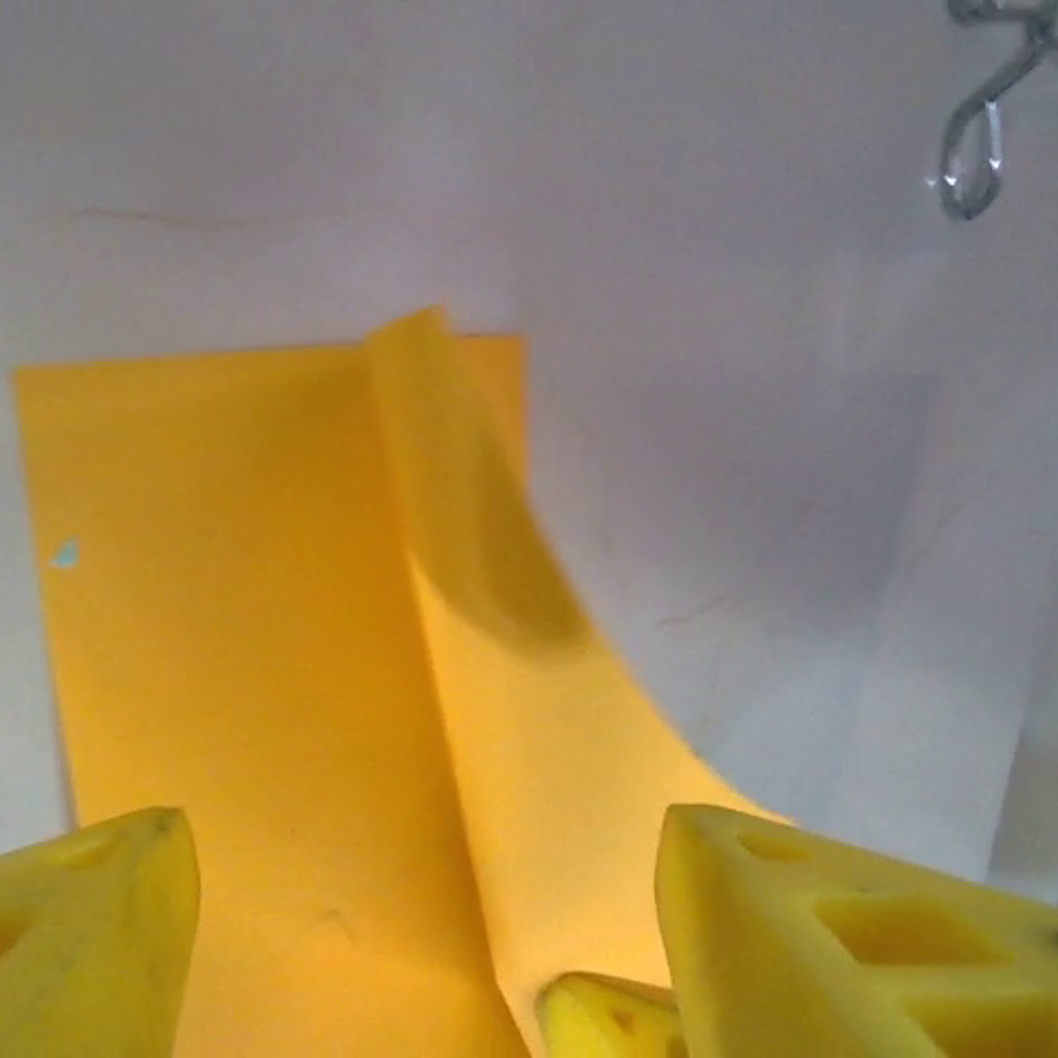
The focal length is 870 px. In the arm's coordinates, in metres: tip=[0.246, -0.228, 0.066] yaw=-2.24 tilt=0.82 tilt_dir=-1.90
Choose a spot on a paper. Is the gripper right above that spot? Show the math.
Paper: at (325, 644)
Spot straight below the gripper: (180, 715)
Offset right in the image ≈ 0.027 m
Offset up in the image ≈ 0.005 m
Image right, in the arm's axes = (cos(yaw), sin(yaw)) = (cos(-2.24), sin(-2.24)) = (-0.620, -0.784)
Image up, in the arm's axes = (-sin(yaw), cos(yaw)) = (0.784, -0.620)
Move = offset right · image right + offset up · image up = 0.027 · (-0.620, -0.784) + 0.005 · (0.784, -0.620) = (-0.013, -0.024) m
Goal = tip + move = (0.246, -0.228) + (-0.013, -0.024) = (0.233, -0.252) m
Distance to move = √((-0.013)² + (-0.024)²) = 0.027 m
Lined up (within 0.02 m)? 0.027 ≥ 0.02, so no
